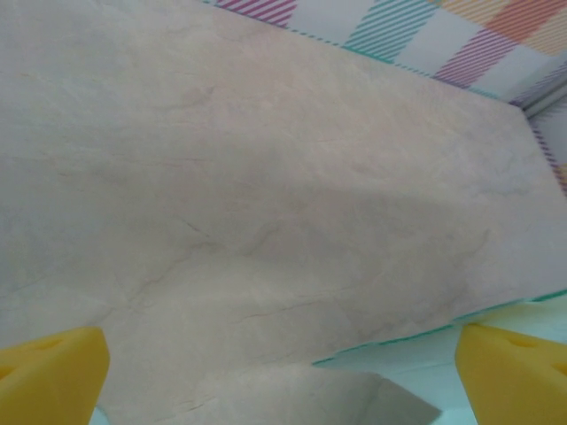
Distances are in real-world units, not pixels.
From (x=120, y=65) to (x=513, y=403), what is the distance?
320 mm

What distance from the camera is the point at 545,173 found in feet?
1.795

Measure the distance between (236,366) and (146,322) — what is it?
64 millimetres

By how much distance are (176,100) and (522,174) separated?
499 mm

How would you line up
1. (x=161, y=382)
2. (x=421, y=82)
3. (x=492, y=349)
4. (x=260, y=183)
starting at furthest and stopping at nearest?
(x=421, y=82)
(x=260, y=183)
(x=161, y=382)
(x=492, y=349)

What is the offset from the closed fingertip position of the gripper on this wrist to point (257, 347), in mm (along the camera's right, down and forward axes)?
(-15, 56, 143)

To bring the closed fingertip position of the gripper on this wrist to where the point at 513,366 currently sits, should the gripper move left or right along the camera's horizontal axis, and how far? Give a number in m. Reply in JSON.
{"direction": "right", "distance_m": 0.049}

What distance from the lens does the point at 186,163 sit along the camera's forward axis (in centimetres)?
27.2

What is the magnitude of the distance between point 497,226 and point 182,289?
15.25 inches

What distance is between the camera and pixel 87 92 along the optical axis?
10.24 inches

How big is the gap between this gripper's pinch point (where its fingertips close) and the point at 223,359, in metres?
0.147

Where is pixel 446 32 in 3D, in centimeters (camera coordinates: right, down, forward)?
(22.9, -24.6, 46.8)

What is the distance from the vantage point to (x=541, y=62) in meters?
0.558

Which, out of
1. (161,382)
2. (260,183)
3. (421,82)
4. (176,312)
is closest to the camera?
(161,382)

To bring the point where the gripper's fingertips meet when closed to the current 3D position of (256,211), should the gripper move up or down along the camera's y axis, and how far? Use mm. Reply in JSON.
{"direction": "up", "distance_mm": 37}

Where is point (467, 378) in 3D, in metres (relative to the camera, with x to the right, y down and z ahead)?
(0.049, 0.043, 0.089)

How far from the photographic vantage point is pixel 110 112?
0.262m

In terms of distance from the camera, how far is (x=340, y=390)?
9.79 inches

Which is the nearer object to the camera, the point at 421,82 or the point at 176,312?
the point at 176,312

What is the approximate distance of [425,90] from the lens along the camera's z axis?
0.489m

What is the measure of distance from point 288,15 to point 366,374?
39.0 centimetres

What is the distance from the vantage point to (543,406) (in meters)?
0.065

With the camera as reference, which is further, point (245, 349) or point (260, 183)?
point (260, 183)

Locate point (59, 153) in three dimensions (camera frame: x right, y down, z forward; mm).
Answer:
(-147, -40, 232)

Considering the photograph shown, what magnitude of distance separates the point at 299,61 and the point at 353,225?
0.199 meters

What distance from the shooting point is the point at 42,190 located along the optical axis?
218 millimetres

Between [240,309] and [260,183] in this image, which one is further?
[260,183]
